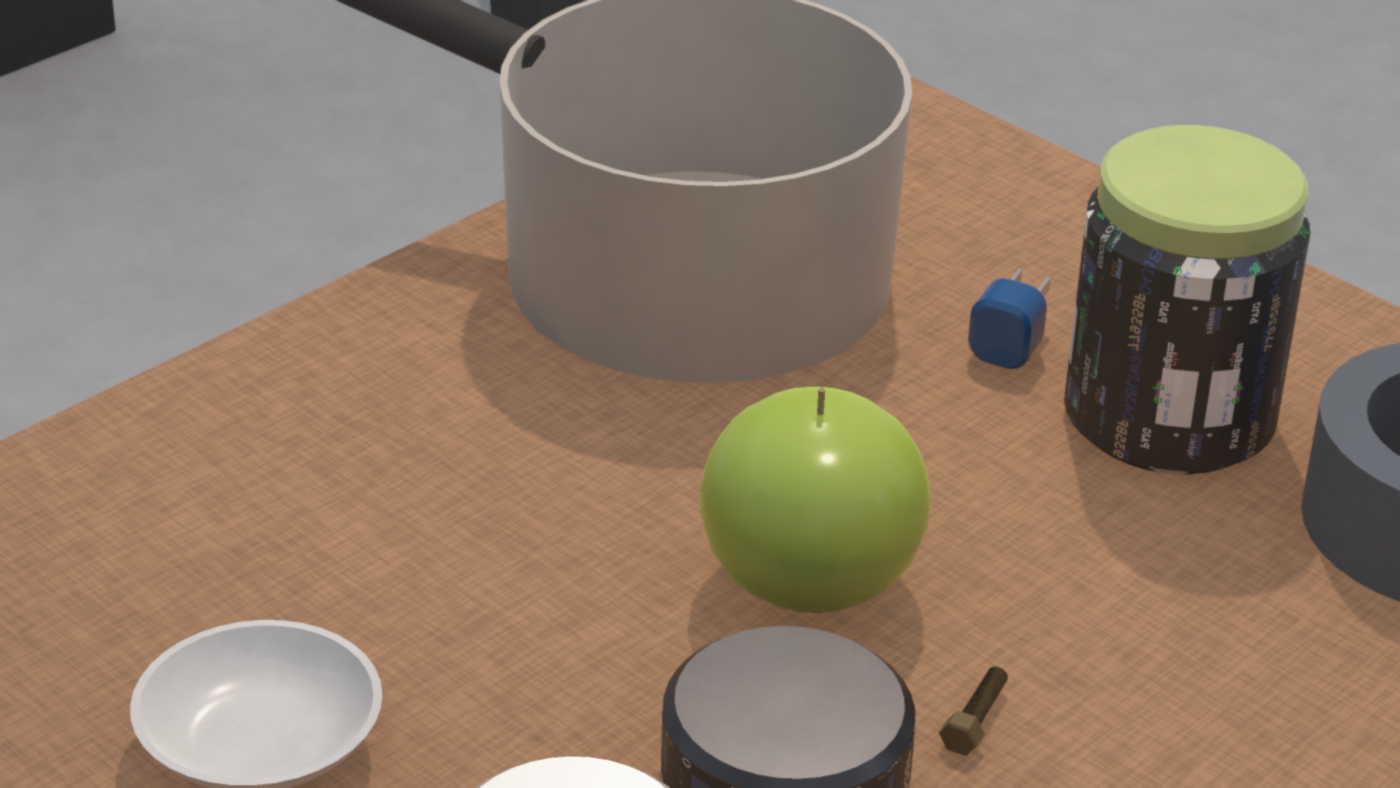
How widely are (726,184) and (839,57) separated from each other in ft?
0.493

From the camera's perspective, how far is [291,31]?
3.353m

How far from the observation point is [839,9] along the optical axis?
135.20 inches

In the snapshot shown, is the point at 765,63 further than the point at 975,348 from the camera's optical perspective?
Yes

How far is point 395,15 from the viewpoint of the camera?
1228 mm

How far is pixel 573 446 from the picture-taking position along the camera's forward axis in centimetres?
113.7

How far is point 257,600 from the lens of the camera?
41.48 inches

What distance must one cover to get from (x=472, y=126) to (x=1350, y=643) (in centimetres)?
222.3

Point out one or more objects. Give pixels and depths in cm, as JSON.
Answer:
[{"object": "can", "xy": [786, 715], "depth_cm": 95.7}, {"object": "charger", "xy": [1008, 321], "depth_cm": 117.4}]

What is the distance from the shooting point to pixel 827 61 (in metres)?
1.252

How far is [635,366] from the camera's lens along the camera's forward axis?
117.6 centimetres

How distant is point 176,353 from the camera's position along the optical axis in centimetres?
280.7

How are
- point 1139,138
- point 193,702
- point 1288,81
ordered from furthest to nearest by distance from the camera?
1. point 1288,81
2. point 1139,138
3. point 193,702

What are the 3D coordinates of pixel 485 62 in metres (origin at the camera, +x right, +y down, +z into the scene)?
(-0.091, -0.140, 1.221)

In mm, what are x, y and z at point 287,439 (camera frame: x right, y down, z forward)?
(-163, 18, 1136)

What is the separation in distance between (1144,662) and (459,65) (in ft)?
7.705

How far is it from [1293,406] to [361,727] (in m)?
0.421

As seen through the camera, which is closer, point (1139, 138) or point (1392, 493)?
point (1392, 493)
